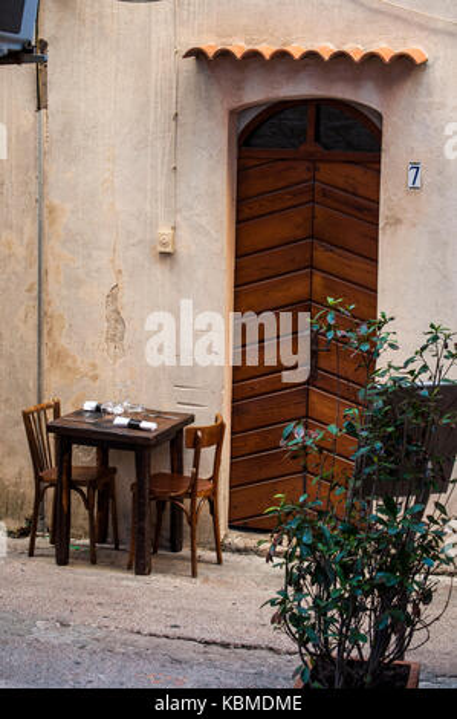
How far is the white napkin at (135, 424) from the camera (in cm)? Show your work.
Opposite edges: (113, 420), (157, 427)
Real size: about 30.6 cm
Apparent size = sqrt((157 - 113)^2 + (427 - 420)^2) = 45 px
Focal length: about 1200 px
Depth = focal length * real size / apparent size = 1200 * 30.6 / 45 = 816.0 cm
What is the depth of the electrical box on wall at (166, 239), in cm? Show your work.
Opposite edges: (165, 227), (165, 255)
Real size: about 19.7 cm
Apparent size = 255 - 227 = 28 px
Depth = focal length * real size / apparent size = 1200 * 19.7 / 28 = 844.3 cm
